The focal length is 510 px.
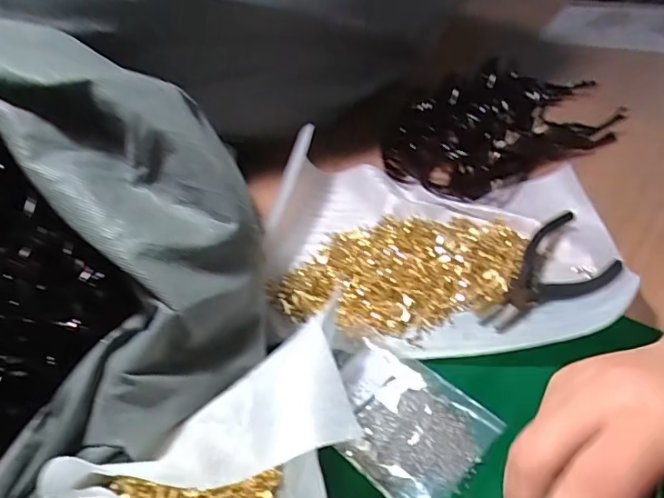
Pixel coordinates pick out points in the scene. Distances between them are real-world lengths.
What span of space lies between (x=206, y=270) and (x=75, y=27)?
284 millimetres

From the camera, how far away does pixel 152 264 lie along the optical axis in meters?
0.313

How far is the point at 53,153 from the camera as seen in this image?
0.331 meters

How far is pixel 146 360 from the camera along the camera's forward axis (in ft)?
1.024

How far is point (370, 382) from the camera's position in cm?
37.9

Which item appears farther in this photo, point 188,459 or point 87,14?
point 87,14

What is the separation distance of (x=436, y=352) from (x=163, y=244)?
0.740ft

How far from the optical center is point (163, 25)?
486 millimetres

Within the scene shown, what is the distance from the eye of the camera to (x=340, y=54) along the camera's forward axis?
0.615 metres

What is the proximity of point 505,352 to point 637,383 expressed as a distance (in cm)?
20.5

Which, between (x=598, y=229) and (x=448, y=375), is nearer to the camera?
(x=448, y=375)

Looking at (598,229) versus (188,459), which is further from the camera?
(598,229)

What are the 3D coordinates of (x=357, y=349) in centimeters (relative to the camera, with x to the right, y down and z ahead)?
(2.0, 8.1, 41.4)

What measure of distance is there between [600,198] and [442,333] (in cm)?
25.9

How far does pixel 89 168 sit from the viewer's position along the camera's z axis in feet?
1.100

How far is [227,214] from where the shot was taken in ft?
1.125

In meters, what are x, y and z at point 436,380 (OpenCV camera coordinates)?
(0.078, 0.098, 0.382)

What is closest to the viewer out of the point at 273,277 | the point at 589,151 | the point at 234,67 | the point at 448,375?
the point at 448,375

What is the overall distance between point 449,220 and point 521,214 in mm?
72

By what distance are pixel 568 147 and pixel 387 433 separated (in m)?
0.431

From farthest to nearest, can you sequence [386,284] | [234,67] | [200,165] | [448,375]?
[234,67] → [386,284] → [448,375] → [200,165]

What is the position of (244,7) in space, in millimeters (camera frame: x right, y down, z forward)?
(-83, -228, 483)

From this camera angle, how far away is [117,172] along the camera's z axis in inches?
13.67
